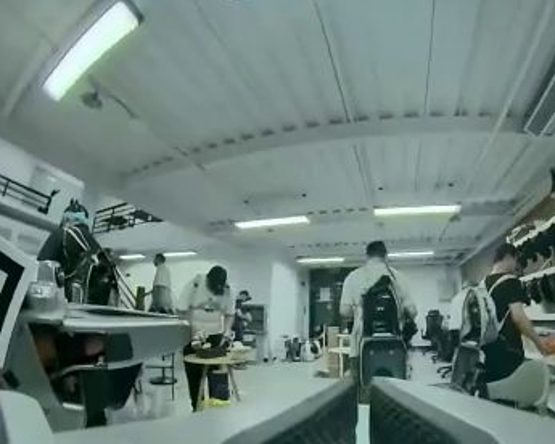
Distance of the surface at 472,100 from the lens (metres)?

approximately 1.76 metres

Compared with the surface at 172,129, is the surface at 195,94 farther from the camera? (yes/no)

no

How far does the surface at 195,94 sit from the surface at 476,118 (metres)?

approximately 2.85 metres

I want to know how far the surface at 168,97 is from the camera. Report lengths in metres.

approximately 2.49 metres

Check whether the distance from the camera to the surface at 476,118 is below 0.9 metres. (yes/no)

no

